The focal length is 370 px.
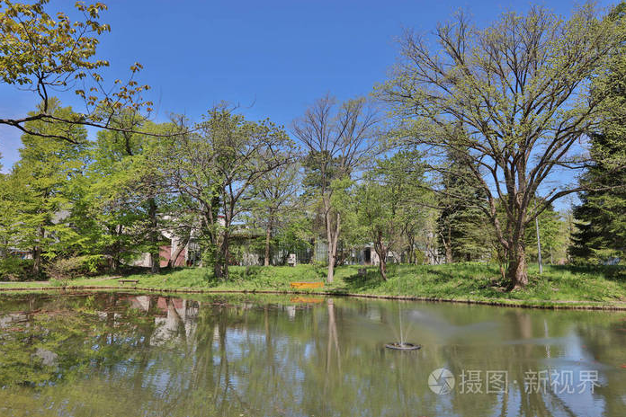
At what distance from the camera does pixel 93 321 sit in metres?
11.0

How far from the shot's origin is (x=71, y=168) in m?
26.5

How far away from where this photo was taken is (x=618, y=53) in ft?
45.4

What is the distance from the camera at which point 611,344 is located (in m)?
8.03

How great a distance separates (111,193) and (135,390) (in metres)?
23.3

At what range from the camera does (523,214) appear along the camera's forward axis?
15.8 m

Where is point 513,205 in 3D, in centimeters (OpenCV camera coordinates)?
(919, -14, 1681)

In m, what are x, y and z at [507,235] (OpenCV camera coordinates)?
(9.16, 1.25, 17.23)

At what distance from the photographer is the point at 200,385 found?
5219 millimetres

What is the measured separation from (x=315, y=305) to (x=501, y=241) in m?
8.91

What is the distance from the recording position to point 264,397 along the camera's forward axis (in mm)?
4812

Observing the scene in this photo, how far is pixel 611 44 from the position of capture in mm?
13584

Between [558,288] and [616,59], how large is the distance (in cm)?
936

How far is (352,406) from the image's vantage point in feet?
14.7

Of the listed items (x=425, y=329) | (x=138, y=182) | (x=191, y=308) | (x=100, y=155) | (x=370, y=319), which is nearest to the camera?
(x=425, y=329)

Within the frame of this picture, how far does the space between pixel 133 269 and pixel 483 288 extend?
85.0ft

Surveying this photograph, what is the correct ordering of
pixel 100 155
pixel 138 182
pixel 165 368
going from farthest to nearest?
pixel 100 155
pixel 138 182
pixel 165 368

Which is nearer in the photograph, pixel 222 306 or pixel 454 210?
pixel 222 306

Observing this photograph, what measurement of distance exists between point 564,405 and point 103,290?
23.4 metres

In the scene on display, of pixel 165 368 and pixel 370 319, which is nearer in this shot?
pixel 165 368

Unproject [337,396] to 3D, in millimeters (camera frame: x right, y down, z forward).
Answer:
(328, 2508, 4861)

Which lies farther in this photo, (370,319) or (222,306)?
(222,306)

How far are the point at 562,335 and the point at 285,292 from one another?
49.0 feet
